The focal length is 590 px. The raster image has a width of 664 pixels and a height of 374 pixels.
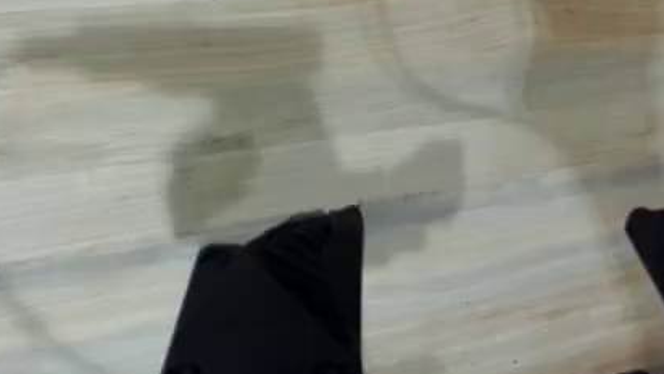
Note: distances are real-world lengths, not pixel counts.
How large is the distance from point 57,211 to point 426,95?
24.1cm

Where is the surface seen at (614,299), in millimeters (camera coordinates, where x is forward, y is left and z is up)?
(460, -227, -90)

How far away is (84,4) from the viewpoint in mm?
338

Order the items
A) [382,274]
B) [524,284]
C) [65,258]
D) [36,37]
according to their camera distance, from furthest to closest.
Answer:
[524,284], [382,274], [65,258], [36,37]

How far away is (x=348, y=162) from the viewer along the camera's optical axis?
1.279ft

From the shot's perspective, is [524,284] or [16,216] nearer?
[16,216]

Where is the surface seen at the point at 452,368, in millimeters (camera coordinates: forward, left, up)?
(434, -90, -135)

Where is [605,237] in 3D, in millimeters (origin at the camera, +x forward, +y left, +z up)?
(449, -214, -40)

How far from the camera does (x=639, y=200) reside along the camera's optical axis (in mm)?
452

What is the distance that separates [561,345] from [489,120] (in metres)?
0.191

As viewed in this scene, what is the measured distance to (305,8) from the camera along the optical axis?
0.367 metres

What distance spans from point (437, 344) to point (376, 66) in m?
0.204

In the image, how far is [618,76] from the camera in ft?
1.410

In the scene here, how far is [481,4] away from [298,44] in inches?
5.11

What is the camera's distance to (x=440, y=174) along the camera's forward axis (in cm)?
40.7

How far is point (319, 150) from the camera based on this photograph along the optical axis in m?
0.384

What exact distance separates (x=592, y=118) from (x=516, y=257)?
0.389 feet

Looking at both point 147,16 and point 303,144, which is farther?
point 303,144

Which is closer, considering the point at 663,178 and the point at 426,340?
the point at 426,340

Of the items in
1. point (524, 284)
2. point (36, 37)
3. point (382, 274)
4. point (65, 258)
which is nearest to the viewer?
point (36, 37)

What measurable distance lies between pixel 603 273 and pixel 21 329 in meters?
0.409

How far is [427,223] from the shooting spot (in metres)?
0.411

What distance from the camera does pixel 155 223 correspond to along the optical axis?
0.366m
